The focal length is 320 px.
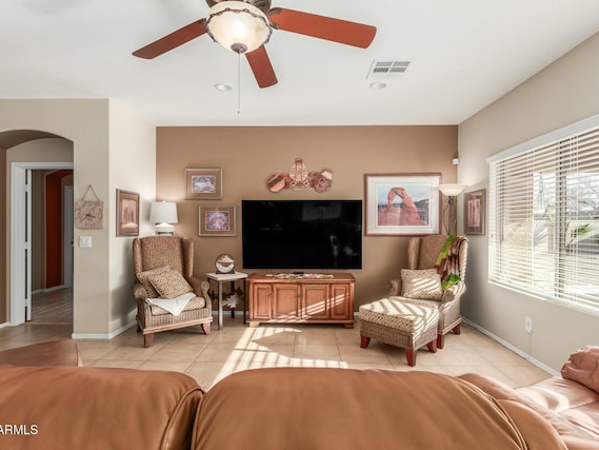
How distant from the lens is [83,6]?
2093 mm

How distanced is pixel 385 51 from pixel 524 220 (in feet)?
7.04

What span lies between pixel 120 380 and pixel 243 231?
385cm

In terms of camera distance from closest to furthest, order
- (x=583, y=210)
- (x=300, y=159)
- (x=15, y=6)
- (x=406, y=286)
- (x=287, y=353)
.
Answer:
(x=15, y=6), (x=583, y=210), (x=287, y=353), (x=406, y=286), (x=300, y=159)

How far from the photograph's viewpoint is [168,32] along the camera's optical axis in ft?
7.90

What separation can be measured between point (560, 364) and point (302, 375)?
3.10 metres

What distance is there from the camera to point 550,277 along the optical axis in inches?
112

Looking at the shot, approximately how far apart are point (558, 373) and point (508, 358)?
1.40 feet

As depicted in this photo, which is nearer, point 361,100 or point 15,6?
point 15,6

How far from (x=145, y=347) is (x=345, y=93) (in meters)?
3.44

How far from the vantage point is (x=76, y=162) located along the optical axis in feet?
11.9

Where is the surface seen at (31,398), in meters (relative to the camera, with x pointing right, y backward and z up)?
(-0.45, -0.54, -0.29)

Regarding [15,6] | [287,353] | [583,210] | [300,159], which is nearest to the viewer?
[15,6]

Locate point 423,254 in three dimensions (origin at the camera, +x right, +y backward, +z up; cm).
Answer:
(163, -422, -39)

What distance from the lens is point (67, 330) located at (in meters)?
4.01

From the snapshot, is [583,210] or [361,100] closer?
[583,210]

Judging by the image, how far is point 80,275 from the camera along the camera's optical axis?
3.63 meters

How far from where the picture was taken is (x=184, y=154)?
4635mm

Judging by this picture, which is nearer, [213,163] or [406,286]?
[406,286]

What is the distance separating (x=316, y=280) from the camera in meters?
4.05

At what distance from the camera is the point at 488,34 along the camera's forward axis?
2.36 m

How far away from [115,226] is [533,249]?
442 centimetres

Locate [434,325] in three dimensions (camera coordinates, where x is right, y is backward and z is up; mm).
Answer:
(1347, -3203, -998)
